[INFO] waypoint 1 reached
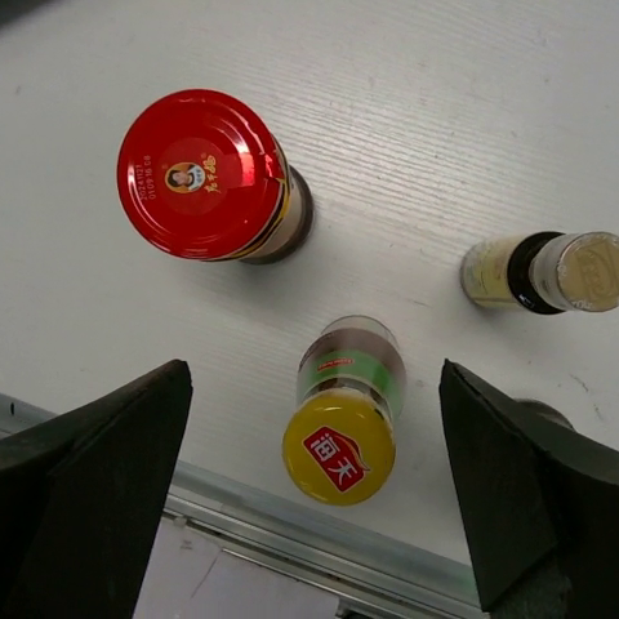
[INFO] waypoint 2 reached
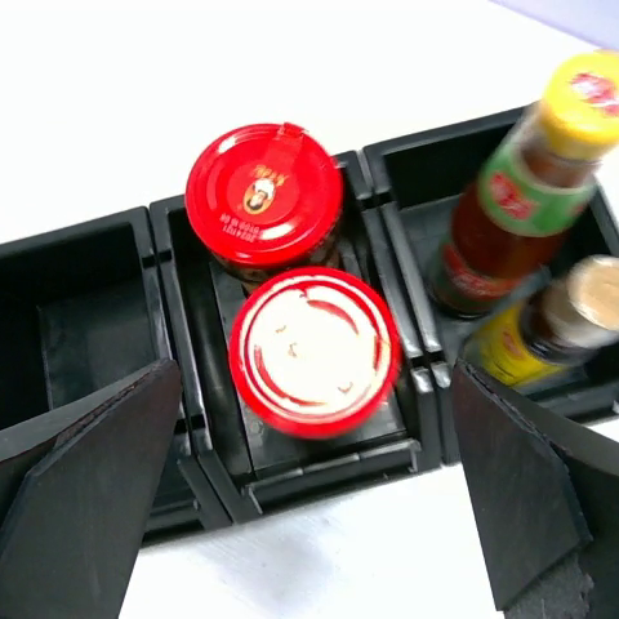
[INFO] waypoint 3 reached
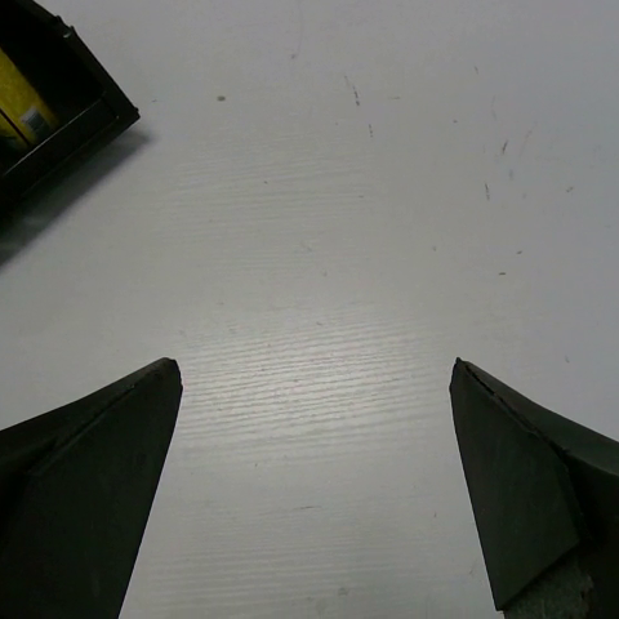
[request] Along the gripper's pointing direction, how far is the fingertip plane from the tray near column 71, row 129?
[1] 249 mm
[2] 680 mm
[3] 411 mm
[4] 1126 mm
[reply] [1] 249 mm
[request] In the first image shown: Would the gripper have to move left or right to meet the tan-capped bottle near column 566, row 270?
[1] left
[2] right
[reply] [2] right
